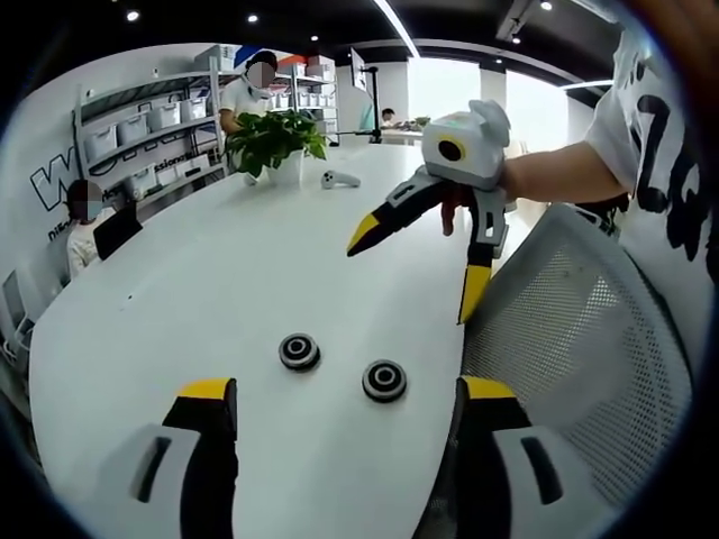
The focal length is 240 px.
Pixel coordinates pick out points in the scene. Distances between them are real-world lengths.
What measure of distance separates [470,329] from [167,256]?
2.184 ft

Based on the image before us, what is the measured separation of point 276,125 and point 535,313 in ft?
2.705

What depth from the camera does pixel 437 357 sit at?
0.799 feet

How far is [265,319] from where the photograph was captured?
0.299 meters

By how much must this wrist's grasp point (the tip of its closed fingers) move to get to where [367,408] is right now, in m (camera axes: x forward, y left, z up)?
(0.086, -0.007, -0.070)

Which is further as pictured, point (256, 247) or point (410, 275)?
point (256, 247)

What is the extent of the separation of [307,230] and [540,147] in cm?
496.0

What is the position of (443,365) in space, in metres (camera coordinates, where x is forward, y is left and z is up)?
(0.235, -0.095, -0.101)

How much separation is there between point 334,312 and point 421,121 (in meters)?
4.009

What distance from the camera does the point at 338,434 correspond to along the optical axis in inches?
7.14

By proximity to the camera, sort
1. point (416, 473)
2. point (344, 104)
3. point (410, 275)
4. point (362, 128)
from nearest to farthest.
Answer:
1. point (416, 473)
2. point (410, 275)
3. point (362, 128)
4. point (344, 104)

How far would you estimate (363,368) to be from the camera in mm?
238

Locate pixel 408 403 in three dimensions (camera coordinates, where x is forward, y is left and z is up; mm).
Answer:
(203, -50, -126)

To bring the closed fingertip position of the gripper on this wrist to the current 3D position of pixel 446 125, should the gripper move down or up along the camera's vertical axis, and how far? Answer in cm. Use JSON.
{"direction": "up", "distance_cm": 18.5}

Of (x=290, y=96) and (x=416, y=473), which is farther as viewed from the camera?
(x=290, y=96)

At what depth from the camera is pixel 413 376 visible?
0.744 ft

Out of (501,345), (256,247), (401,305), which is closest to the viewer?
(501,345)

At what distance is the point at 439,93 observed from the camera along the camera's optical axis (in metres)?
3.599

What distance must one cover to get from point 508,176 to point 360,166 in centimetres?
87.1

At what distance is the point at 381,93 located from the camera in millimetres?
4014

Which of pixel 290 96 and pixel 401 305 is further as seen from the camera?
pixel 290 96

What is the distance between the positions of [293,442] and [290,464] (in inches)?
0.89

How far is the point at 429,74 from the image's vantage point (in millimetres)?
3425

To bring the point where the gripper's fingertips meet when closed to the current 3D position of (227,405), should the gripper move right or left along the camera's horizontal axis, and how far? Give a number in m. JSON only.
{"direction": "left", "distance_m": 0.056}

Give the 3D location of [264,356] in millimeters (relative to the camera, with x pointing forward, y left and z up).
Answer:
(252, 108, -97)

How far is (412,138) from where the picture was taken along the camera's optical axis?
8.868ft

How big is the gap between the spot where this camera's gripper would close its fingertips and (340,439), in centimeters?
11.1
